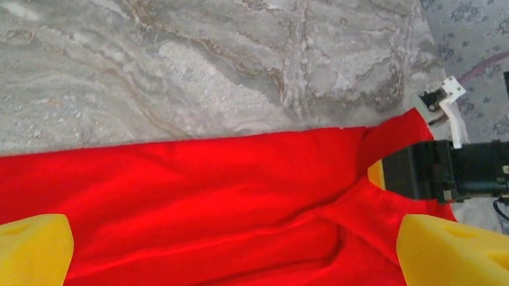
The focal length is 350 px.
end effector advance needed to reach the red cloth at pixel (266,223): 0.22 metres
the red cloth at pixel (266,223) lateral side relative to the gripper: right
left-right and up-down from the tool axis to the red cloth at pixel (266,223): 0.04 metres to the right and 0.21 metres down
